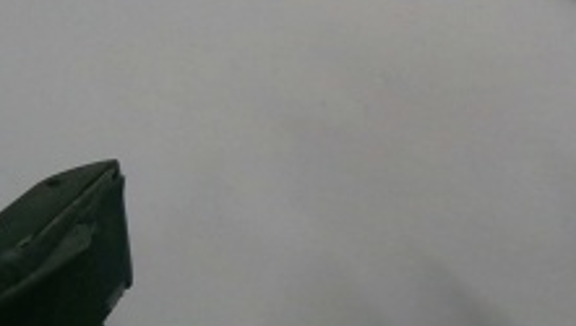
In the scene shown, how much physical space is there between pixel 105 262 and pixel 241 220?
7.0 centimetres

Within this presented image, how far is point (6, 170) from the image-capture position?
0.533ft

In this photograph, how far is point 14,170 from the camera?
0.16 metres

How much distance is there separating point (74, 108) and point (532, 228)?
0.14 metres

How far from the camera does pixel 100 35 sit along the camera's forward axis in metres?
0.19

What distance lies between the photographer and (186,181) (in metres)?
0.16

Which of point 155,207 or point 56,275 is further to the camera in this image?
point 155,207

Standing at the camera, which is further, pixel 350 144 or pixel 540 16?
pixel 540 16

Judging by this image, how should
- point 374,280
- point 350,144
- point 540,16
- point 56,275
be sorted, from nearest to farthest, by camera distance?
point 56,275 < point 374,280 < point 350,144 < point 540,16

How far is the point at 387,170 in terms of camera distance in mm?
156

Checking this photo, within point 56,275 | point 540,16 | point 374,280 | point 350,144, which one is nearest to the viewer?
point 56,275

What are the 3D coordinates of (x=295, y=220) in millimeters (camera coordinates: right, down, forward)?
(2, 15, 149)

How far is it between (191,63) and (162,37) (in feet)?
0.05

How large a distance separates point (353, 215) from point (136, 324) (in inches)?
2.33

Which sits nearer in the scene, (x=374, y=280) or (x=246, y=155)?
(x=374, y=280)

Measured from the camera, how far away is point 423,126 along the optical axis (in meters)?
0.16

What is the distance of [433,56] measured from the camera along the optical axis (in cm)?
17.7

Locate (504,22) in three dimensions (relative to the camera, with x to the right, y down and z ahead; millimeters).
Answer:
(73, -47, 183)

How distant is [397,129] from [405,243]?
36 millimetres

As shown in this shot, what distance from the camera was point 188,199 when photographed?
15.5 centimetres

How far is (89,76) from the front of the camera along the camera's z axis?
0.18 m

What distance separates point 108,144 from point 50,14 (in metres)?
0.06

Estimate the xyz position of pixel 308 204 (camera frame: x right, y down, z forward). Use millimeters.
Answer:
(6, 11, 152)
